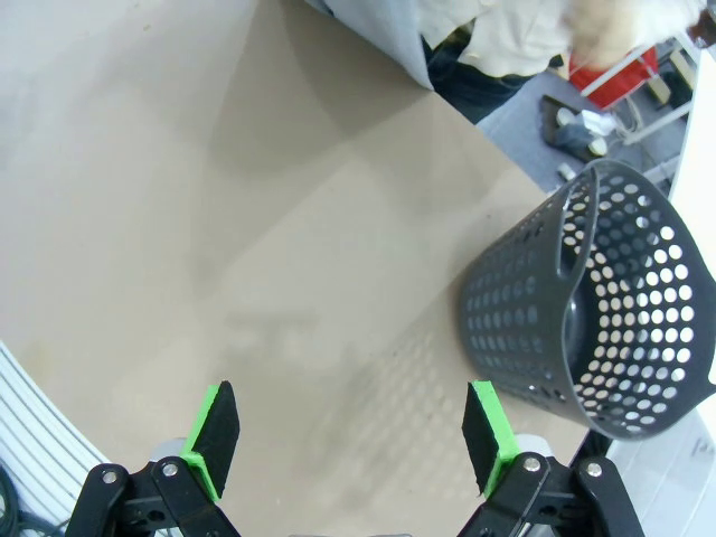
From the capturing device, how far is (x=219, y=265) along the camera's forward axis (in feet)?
1.34

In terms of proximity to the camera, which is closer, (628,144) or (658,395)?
(658,395)

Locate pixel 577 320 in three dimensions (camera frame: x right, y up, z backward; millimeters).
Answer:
(300, -52, -499)

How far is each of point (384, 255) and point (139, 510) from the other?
39.2 cm

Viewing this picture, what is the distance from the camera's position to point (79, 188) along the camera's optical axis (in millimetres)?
382

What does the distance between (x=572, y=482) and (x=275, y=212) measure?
15.59 inches

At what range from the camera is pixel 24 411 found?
0.43 m

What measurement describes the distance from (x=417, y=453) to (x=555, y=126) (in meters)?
1.83

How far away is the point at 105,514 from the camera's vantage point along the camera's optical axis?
7.0cm

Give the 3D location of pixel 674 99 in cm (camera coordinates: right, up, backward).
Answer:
(224.6, 130.1, -203.7)

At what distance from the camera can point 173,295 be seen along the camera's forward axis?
0.39 m

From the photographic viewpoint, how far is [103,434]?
0.35 meters

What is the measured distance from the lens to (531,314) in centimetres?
29.6

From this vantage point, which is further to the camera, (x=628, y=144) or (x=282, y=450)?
(x=628, y=144)

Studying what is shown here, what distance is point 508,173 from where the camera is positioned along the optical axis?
510 mm

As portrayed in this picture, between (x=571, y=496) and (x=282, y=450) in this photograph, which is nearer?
(x=571, y=496)

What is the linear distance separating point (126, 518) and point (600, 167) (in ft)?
1.26

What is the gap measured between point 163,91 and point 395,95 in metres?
0.29

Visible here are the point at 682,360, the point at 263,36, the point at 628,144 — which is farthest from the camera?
the point at 628,144

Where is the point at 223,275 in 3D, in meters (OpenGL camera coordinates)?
(-0.140, 0.007, -0.409)

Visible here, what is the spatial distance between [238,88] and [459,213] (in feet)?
1.02

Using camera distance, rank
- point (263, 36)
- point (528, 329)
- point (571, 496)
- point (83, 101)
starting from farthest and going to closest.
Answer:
point (263, 36), point (83, 101), point (528, 329), point (571, 496)

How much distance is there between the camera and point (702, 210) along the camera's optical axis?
2.215ft
